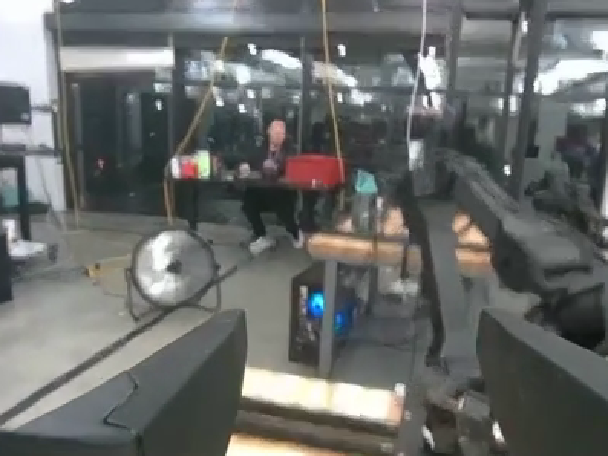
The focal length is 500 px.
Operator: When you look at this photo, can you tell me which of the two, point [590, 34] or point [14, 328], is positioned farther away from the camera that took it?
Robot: Point [590, 34].
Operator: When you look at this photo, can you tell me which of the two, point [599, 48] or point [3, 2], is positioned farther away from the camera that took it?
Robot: Point [3, 2].
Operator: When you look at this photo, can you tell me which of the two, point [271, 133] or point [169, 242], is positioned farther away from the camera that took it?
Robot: Point [271, 133].
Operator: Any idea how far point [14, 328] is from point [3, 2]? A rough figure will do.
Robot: 11ft.
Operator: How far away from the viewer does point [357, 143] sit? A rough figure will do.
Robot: 15ft.
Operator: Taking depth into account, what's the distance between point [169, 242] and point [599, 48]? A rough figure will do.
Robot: 12ft.
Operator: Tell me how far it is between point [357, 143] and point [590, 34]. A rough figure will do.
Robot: 7ft.
